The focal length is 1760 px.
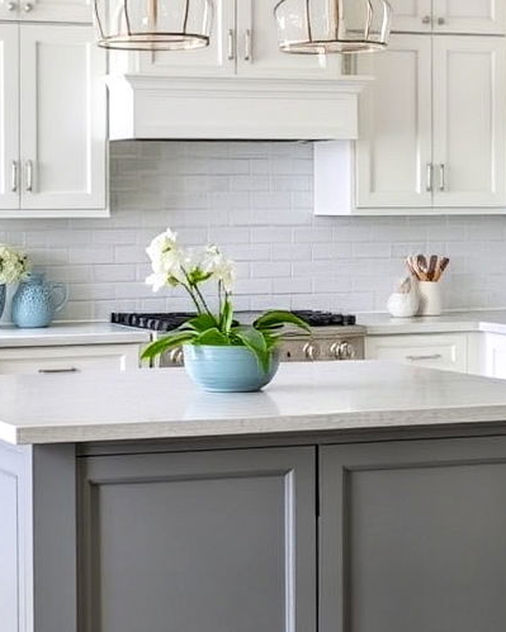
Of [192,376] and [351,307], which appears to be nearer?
[192,376]

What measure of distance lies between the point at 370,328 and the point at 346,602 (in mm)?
3014

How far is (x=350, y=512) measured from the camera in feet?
13.2

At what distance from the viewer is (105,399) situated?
4.12 meters

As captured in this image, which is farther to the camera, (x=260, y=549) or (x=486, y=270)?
(x=486, y=270)

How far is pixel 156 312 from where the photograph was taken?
720 centimetres

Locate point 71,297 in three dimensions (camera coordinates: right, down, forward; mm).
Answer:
(-730, -77, 7072)

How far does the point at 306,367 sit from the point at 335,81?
2215 millimetres

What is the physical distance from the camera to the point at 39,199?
21.9 feet

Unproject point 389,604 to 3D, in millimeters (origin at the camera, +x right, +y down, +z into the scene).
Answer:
(315, 665, 4047)

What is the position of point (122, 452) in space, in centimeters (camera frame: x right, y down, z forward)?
(-28, 30, 381)

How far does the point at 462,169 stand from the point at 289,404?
3478 millimetres

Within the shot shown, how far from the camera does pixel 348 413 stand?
153 inches

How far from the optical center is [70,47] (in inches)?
264

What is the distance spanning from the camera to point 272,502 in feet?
13.0

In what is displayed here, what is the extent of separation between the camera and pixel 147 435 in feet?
12.2

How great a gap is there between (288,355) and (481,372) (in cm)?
99

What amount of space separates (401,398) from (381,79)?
3226mm

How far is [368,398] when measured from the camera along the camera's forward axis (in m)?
4.15

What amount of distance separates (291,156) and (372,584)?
142 inches

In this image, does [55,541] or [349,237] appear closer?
[55,541]
